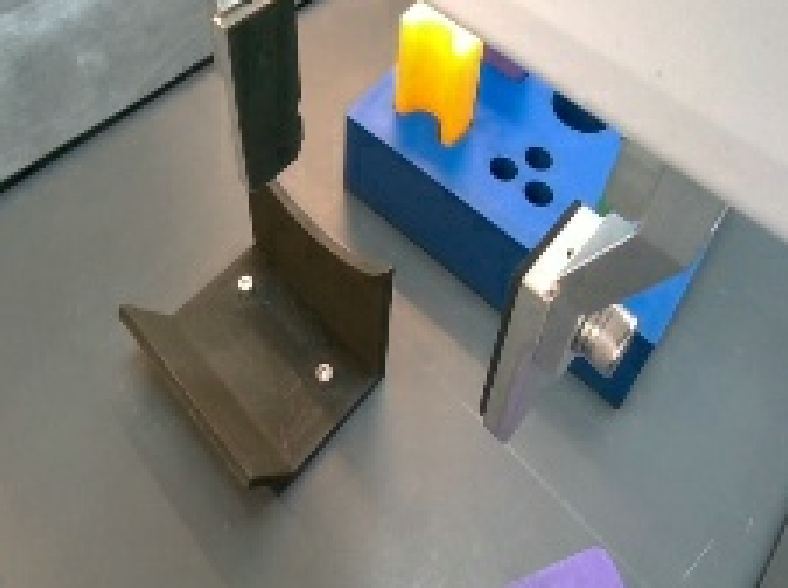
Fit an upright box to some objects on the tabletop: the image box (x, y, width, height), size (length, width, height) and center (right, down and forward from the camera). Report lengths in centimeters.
black plastic bracket: [119, 186, 273, 300]; [11.8, 10.4, 6.2]; [-8.1, 2.7, 31.2] cm

